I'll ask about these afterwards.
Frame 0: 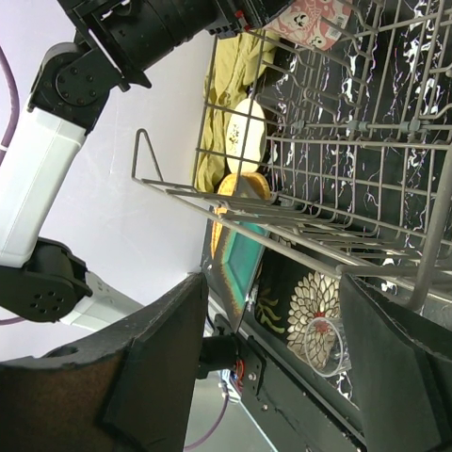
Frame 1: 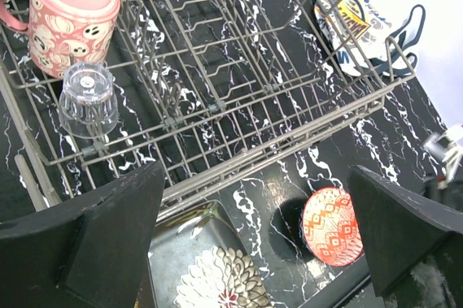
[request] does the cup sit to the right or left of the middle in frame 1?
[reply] Left
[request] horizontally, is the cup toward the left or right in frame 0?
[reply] Right
